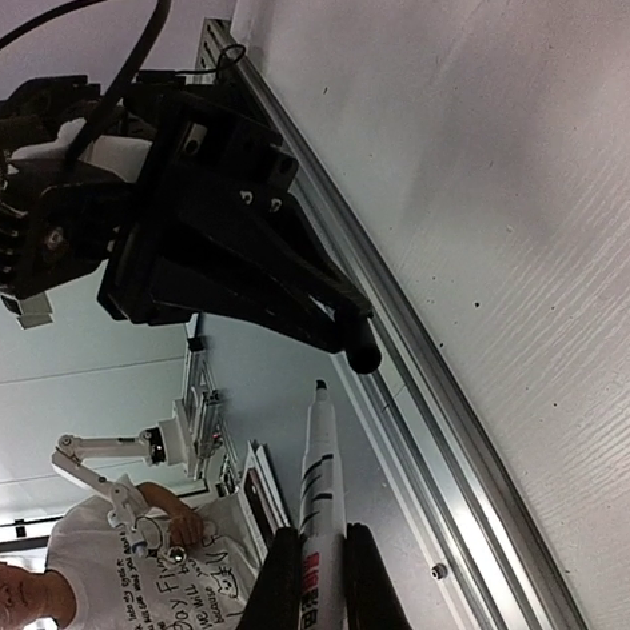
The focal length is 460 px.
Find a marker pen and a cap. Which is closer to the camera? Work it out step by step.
Marker pen: pixel (319, 485), depth ≈ 10.3 cm
Cap: pixel (362, 351), depth ≈ 15.3 cm
Depths: 10.3 < 15.3
Answer: marker pen
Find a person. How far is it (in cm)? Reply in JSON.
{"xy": [110, 577], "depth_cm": 81.1}
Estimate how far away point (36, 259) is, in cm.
10.9
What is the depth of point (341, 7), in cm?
32.3
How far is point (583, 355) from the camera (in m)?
0.188
